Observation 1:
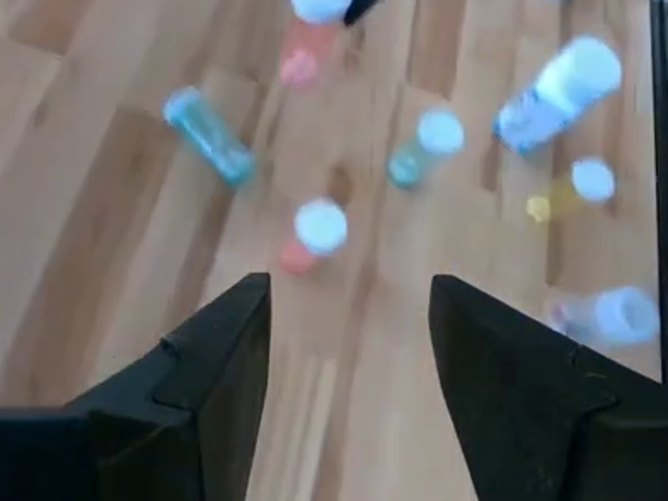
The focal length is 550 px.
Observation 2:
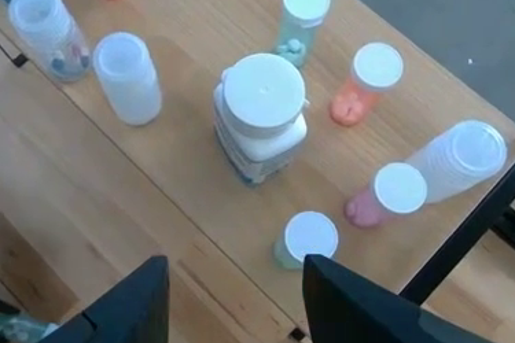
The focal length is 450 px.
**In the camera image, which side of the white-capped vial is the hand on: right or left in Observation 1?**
left

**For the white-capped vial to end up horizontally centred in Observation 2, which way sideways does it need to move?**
right

